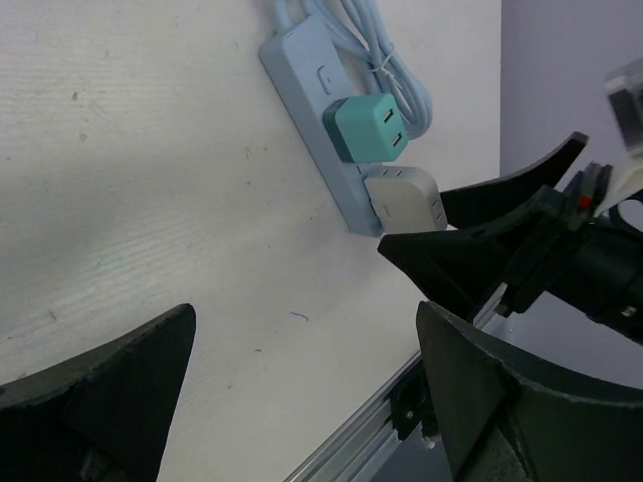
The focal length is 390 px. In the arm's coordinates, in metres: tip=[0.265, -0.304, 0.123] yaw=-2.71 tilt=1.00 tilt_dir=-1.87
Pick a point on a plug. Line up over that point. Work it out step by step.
Plug: at (365, 126)
Where the gripper would land: (168, 262)
Offset right in the image ≈ 0.102 m
Offset up in the image ≈ 0.082 m
Image right, in the arm's axes = (cos(yaw), sin(yaw)) = (cos(-2.71), sin(-2.71)) = (-0.908, -0.418)
Image up, in the arm's axes = (-sin(yaw), cos(yaw)) = (0.418, -0.908)
Move = offset right · image right + offset up · image up = 0.102 · (-0.908, -0.418) + 0.082 · (0.418, -0.908) = (-0.058, -0.117) m
New position = tip + move = (0.265, -0.304) + (-0.058, -0.117) = (0.207, -0.421) m
Distance to move = √((-0.058)² + (-0.117)²) = 0.131 m
Lined up to begin with (within 0.02 m)? 0.131 ≥ 0.02, so no
